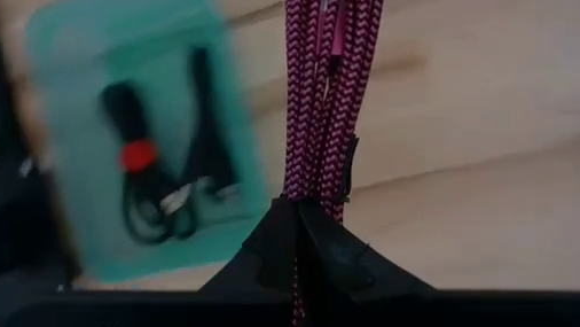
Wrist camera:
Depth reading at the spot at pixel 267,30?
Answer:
10.7 inches
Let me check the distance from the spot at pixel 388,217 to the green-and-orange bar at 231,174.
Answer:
can't see any green-and-orange bar
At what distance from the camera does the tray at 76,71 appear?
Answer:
11.8 inches
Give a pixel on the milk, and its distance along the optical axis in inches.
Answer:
no milk visible
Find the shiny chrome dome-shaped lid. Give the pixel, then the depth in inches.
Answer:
not visible
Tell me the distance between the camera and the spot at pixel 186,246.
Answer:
11.8 inches
